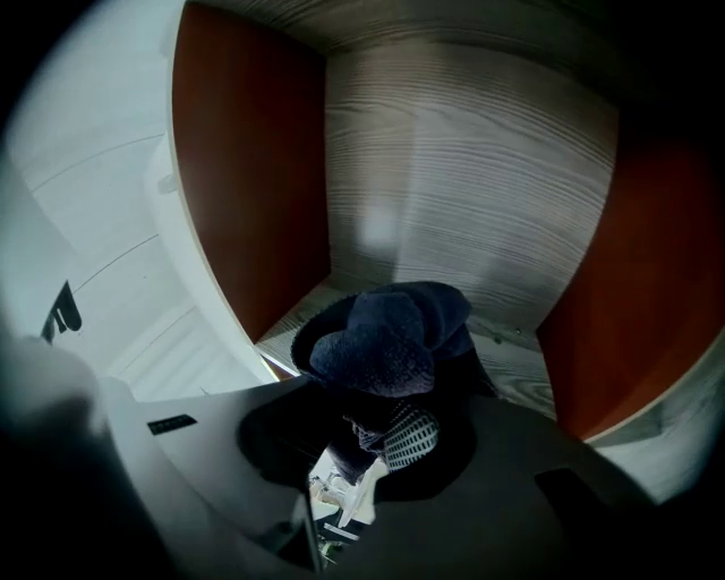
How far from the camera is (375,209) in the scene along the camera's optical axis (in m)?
0.16

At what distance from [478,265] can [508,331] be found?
0.287 feet

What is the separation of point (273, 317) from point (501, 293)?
0.740ft

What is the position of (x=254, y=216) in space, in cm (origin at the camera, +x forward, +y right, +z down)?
(10.0, -7.4, -4.7)

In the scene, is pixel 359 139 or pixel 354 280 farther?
pixel 354 280

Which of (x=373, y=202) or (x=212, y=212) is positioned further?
(x=373, y=202)

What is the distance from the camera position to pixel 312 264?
0.18 metres

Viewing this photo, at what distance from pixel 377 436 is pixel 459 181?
190 mm

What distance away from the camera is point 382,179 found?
0.14m

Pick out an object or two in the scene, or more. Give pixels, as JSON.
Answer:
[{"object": "bunched dark blue cloth", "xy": [392, 334]}]

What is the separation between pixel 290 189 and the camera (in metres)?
0.12

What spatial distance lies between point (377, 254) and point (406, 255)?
0.101 ft

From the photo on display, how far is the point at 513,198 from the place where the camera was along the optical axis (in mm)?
104

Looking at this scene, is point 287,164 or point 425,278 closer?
point 287,164

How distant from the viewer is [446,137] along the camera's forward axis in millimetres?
99

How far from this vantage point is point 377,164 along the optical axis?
13.1 cm

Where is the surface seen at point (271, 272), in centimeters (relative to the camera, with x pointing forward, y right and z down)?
(12.8, -7.4, -1.1)

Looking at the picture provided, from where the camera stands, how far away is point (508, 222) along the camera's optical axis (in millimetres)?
116
